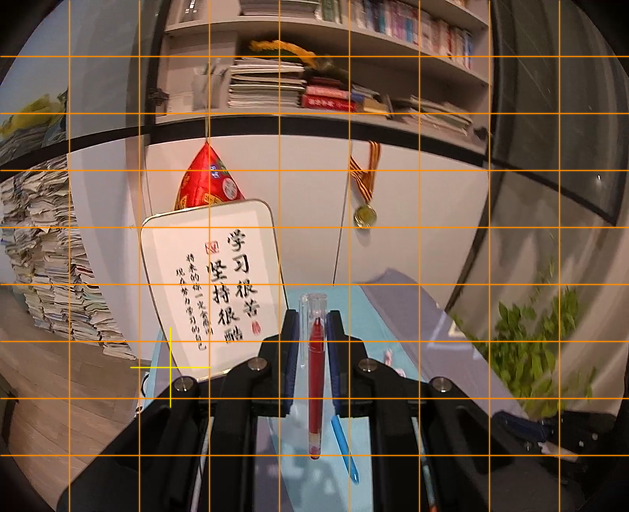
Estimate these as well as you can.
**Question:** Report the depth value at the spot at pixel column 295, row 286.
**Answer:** 721 mm

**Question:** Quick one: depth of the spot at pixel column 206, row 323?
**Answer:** 302 mm

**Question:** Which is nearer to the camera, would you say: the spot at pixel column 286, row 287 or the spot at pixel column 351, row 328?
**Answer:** The spot at pixel column 351, row 328

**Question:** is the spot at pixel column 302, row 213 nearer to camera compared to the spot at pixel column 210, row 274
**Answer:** No

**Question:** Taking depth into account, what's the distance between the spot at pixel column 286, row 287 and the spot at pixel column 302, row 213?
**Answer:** 237 mm

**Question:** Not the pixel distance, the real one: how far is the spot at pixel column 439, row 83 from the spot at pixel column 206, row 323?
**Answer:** 1085 mm

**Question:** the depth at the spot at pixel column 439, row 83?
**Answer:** 680 mm

